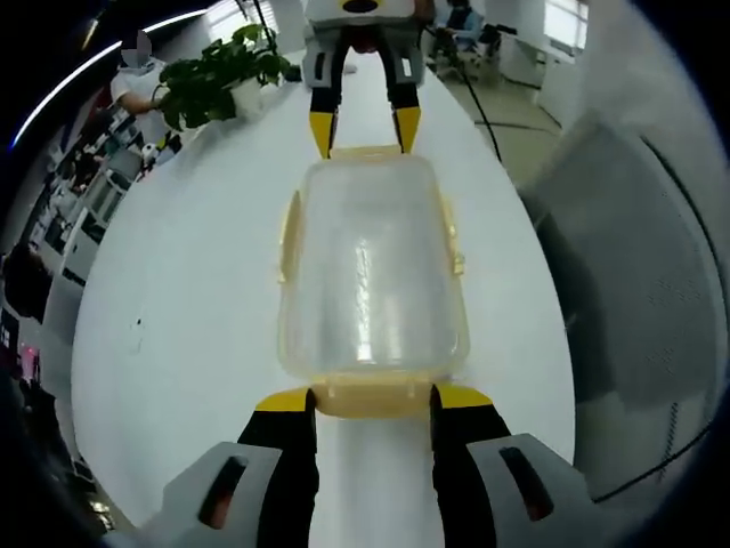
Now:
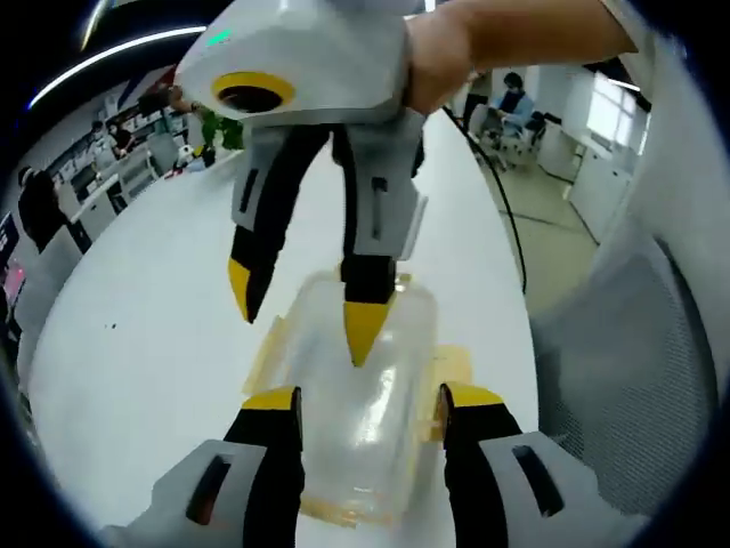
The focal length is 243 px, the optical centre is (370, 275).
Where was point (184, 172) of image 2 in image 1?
[154, 168]
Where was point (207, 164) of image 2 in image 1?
[175, 151]
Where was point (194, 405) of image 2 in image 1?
[238, 347]
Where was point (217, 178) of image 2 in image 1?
[190, 158]
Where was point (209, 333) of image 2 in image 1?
[233, 276]
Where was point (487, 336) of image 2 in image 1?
[484, 206]
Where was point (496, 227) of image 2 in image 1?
[468, 123]
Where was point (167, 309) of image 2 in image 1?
[185, 278]
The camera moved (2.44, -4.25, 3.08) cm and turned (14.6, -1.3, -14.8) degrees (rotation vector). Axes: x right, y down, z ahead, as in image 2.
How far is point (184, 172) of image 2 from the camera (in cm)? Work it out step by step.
Same point in image 1: (154, 168)
Lens distortion: too large to triangulate
Estimated depth ~ 63.4 cm
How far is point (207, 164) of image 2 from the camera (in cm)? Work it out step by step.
Same point in image 1: (175, 151)
Lens distortion: too large to triangulate
Estimated depth ~ 61.6 cm
